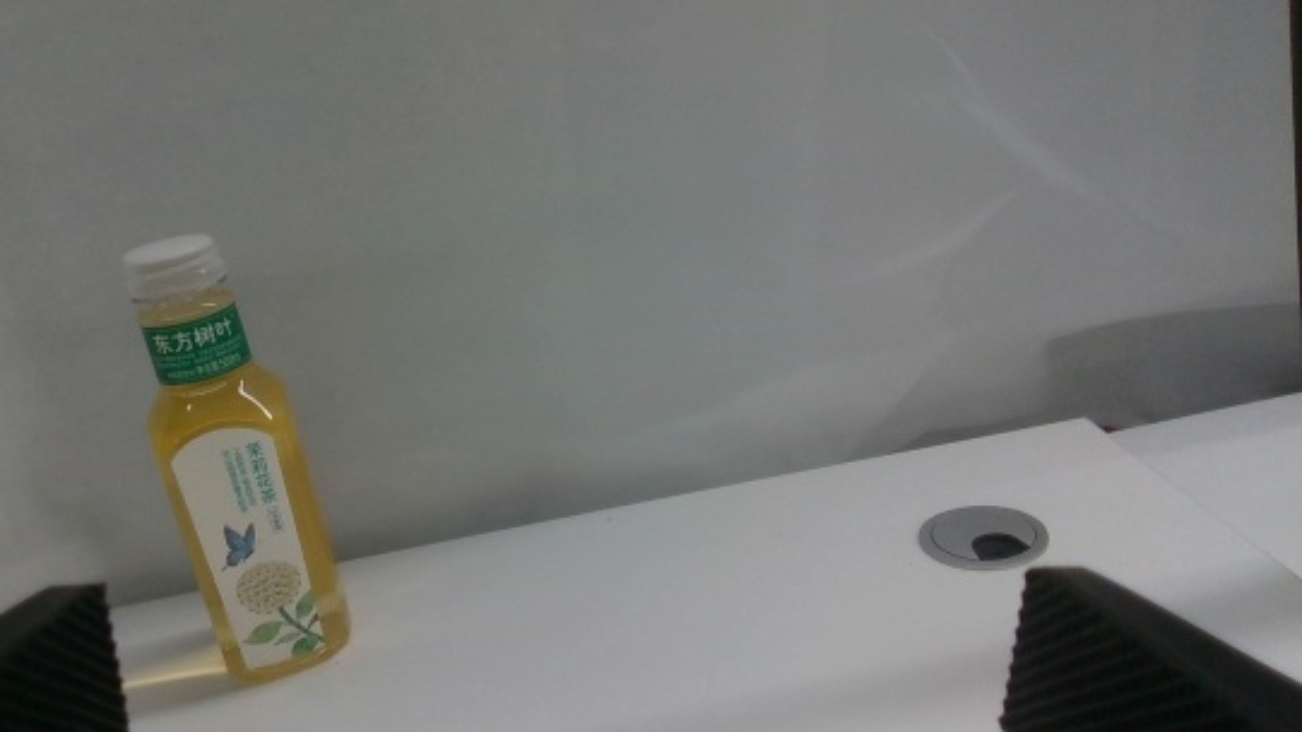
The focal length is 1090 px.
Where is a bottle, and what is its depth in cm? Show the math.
Location: (220, 422)
Edge pixels: (163, 242), (295, 670)
Size in the image = √((295 - 163)² + (670 - 242)²) = 448 px
Real size ≈ 21.2 cm
Depth = focal length × real size / size in the image = 1090 × 21.2 / 448 = 51.6 cm
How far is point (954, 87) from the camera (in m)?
0.591
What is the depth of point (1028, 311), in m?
0.643
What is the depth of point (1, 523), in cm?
62.2
